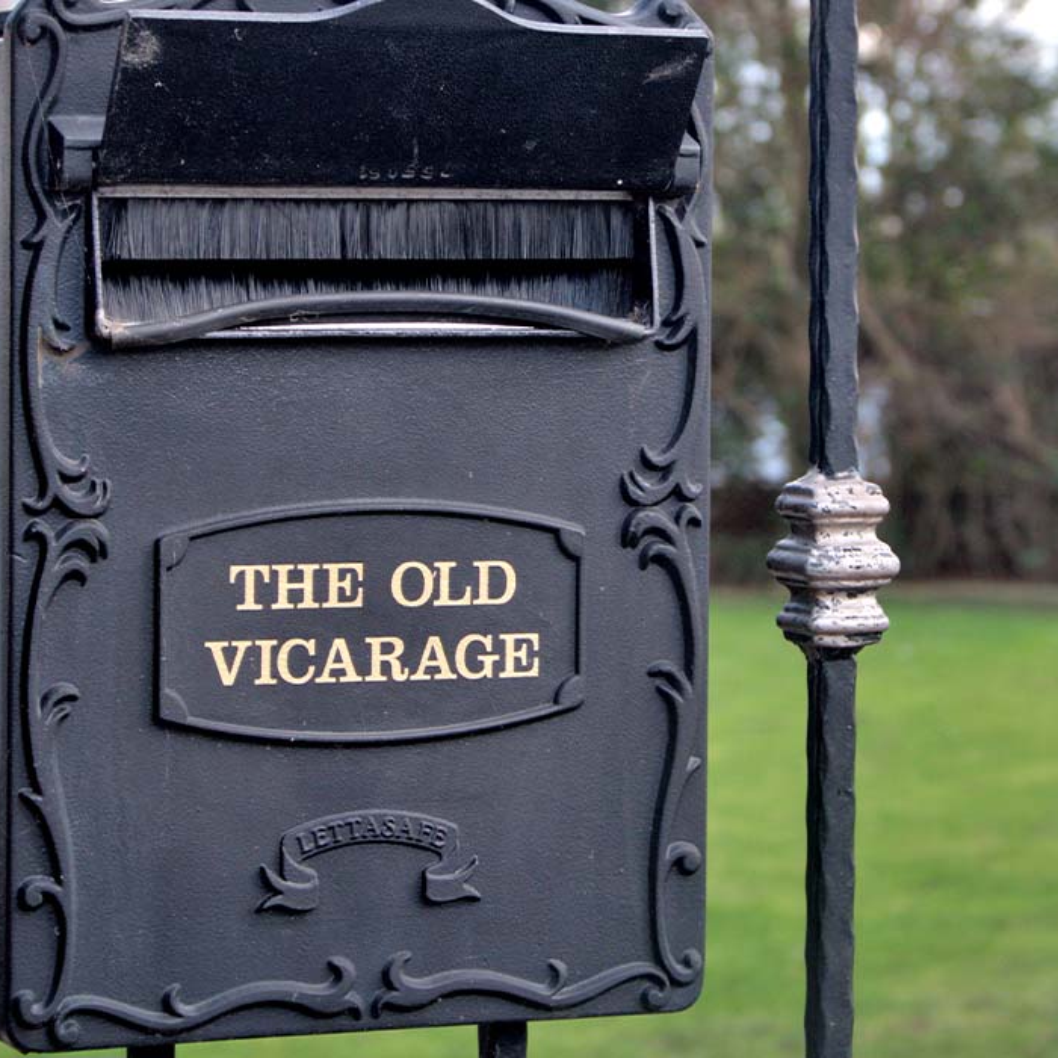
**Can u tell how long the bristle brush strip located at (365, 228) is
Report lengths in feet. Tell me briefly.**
It measures roughly 0.7 feet.

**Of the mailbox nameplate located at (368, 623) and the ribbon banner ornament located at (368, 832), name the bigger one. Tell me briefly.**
The mailbox nameplate, by longest dimension.

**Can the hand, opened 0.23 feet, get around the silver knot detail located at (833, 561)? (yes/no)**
yes

